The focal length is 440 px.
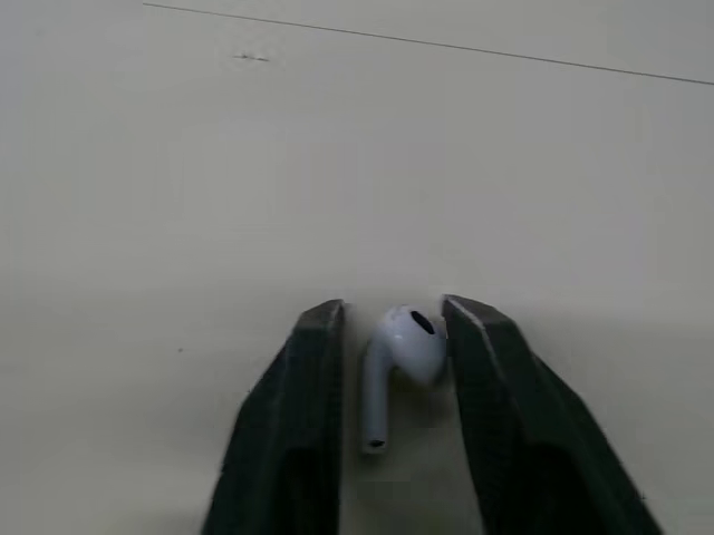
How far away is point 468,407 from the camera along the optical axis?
0.077 meters

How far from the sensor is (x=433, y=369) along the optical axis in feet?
0.283

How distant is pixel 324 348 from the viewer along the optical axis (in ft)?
0.236

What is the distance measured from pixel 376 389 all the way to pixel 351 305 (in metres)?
0.019

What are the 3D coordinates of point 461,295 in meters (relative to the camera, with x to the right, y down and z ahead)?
(0.024, 0.006, 0.102)

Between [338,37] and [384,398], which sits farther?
[338,37]

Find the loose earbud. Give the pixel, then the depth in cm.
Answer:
(402, 349), 8.9 cm

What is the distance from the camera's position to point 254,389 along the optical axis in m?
0.068

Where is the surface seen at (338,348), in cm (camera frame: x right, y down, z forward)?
(-0.4, 1.5, 8.4)

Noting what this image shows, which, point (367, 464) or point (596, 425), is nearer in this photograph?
point (596, 425)

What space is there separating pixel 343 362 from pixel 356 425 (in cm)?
1.3

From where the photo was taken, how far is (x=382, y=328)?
9.1 cm

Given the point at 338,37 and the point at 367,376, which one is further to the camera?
the point at 338,37

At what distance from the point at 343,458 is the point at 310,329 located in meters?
0.029

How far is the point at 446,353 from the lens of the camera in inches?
3.55

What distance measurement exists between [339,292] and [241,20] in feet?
0.400

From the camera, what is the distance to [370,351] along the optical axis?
92 mm

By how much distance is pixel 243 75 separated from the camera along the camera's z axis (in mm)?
146
